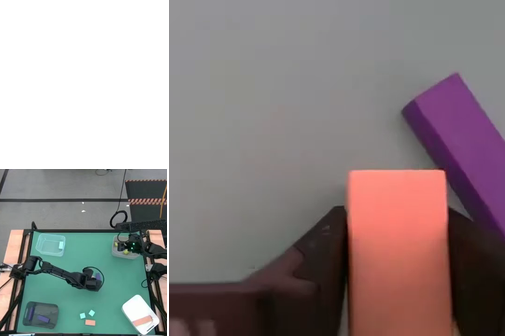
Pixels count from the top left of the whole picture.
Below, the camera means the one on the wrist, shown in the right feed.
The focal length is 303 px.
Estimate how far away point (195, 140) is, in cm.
10.1
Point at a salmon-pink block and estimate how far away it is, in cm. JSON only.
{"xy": [397, 245], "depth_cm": 8.7}
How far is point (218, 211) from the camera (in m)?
0.099
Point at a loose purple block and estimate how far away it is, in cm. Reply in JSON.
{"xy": [480, 175], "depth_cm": 11.1}
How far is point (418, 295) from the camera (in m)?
0.084
